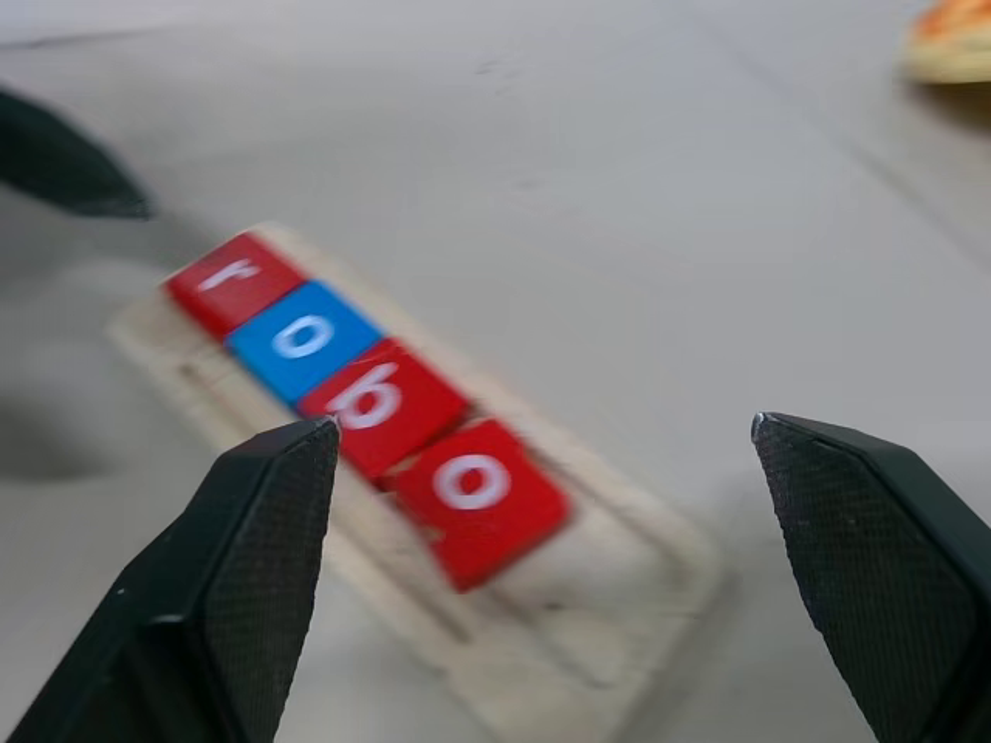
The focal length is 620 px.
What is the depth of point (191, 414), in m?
0.157
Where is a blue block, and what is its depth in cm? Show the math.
Pixel: (301, 341)
Edge pixels: (254, 374), (348, 305)
Apparent size = sqrt((348 - 254)^2 + (374 - 305)^2) = 117 px
Real size: about 2.9 cm
Depth = focal length * real size / apparent size = 620 * 2.9 / 117 = 15.4 cm
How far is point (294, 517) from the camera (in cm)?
8.0
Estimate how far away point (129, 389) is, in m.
0.161
